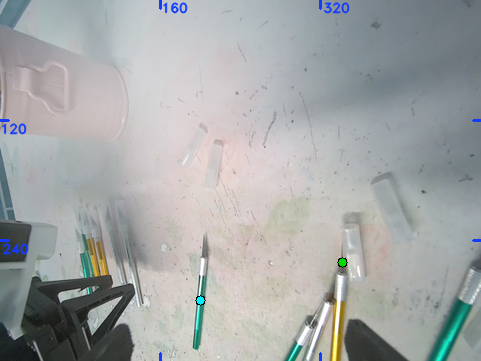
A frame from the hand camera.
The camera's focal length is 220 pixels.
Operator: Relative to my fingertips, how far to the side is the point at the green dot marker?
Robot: Right by 8.5 cm.
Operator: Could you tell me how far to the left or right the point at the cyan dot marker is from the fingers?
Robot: Left by 4.0 cm.
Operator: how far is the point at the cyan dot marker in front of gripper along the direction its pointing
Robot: 12.1 cm.
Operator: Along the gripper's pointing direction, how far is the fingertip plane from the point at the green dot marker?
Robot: 7.7 cm.
